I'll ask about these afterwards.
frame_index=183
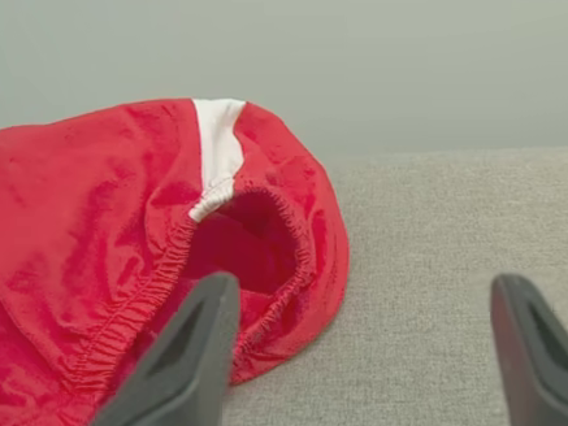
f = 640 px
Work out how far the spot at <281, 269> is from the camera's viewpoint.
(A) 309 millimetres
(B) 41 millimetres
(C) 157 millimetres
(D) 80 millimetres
(A) 309 millimetres
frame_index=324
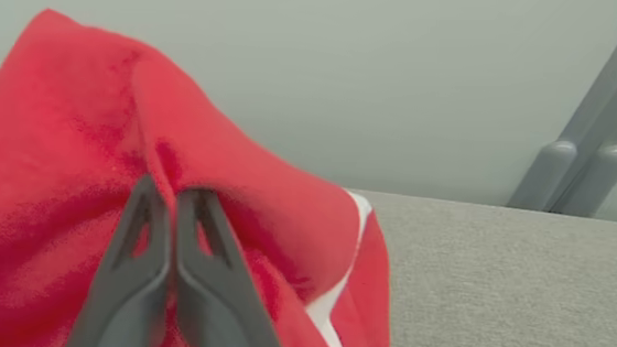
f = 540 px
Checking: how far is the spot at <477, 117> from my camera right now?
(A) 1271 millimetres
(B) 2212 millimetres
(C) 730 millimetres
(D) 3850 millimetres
(C) 730 millimetres
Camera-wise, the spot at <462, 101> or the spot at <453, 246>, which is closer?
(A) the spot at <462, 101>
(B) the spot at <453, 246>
(B) the spot at <453, 246>
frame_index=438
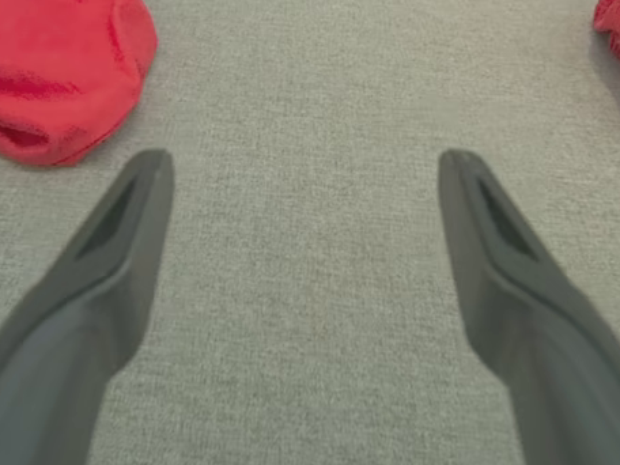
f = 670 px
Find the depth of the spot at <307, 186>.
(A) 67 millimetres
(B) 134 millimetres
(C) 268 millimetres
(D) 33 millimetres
(C) 268 millimetres
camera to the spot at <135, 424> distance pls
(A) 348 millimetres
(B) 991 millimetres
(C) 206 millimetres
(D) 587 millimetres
(C) 206 millimetres
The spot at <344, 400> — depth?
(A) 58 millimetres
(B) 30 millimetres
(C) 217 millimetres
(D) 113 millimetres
(C) 217 millimetres
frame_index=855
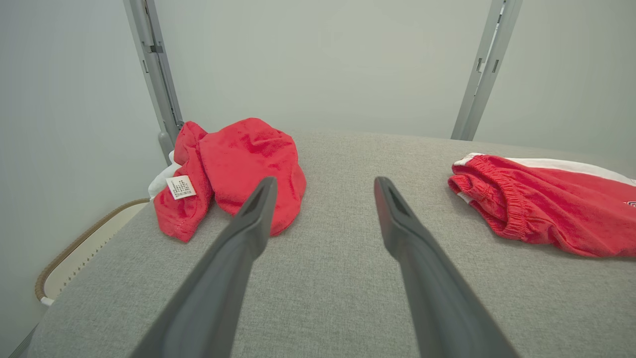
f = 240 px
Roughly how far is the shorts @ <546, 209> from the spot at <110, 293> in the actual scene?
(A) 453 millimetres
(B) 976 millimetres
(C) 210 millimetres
(A) 453 millimetres
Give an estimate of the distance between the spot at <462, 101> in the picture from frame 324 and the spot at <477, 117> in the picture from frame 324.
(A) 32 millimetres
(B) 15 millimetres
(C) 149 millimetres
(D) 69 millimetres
(A) 32 millimetres
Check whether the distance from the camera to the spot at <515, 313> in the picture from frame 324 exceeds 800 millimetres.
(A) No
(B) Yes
(A) No
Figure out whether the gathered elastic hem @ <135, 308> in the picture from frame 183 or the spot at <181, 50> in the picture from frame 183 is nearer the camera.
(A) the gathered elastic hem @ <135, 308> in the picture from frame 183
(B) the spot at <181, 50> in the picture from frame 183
(A) the gathered elastic hem @ <135, 308> in the picture from frame 183
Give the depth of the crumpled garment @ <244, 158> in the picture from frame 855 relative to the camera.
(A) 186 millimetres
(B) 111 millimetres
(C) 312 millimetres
(C) 312 millimetres
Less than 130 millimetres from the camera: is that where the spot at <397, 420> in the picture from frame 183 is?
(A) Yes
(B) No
(B) No
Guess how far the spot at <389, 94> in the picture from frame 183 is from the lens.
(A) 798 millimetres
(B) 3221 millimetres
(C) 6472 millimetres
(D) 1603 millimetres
(A) 798 millimetres
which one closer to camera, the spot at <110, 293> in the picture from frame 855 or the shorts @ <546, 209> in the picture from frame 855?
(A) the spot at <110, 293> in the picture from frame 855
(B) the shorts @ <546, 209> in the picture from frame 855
(A) the spot at <110, 293> in the picture from frame 855
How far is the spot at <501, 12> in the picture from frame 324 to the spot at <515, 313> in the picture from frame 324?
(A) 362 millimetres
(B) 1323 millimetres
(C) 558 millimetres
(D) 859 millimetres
(A) 362 millimetres
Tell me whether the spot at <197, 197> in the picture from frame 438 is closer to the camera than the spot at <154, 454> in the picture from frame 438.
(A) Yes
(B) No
(B) No
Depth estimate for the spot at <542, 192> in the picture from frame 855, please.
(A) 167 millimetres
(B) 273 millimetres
(B) 273 millimetres
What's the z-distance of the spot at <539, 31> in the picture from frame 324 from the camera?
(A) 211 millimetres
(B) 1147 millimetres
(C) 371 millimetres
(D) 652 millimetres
(D) 652 millimetres
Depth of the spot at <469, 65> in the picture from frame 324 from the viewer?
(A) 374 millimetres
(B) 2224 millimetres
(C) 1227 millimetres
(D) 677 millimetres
(D) 677 millimetres
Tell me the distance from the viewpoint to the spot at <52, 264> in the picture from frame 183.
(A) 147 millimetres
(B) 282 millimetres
(B) 282 millimetres
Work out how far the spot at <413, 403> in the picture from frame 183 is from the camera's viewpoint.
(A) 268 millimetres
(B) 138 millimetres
(A) 268 millimetres
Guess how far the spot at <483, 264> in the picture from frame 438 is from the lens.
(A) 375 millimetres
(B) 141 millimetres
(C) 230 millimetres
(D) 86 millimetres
(D) 86 millimetres
